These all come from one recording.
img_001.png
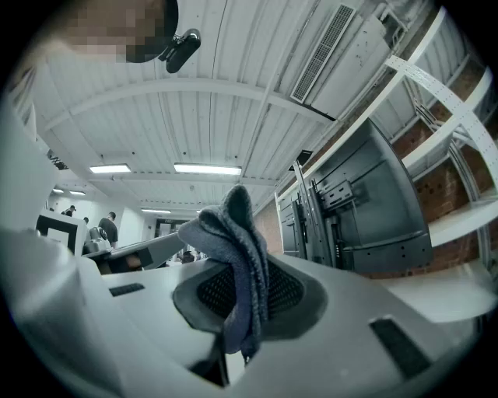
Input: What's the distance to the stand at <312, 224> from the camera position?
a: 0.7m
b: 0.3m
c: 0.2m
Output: a: 0.7m
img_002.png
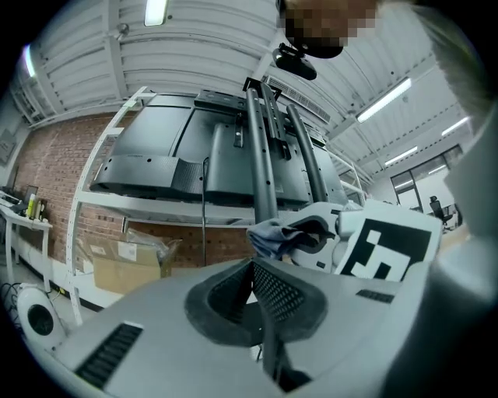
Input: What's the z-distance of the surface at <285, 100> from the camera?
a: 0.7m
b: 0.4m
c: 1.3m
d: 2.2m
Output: c: 1.3m
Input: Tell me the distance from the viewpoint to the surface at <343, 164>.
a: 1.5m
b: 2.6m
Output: a: 1.5m
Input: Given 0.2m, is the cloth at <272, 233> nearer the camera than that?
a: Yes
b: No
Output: a: Yes
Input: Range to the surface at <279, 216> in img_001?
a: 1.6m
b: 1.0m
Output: a: 1.6m
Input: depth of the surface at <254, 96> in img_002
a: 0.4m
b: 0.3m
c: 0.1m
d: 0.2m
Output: a: 0.4m
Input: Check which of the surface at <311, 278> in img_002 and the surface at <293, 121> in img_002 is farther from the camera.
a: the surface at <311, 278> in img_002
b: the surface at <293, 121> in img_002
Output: b: the surface at <293, 121> in img_002
